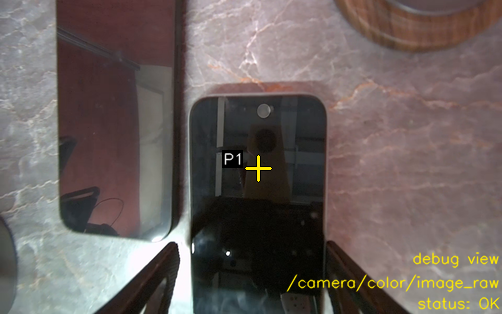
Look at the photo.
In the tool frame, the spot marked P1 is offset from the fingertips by 0.3 inches right, 1.6 inches up and 0.6 inches forward.
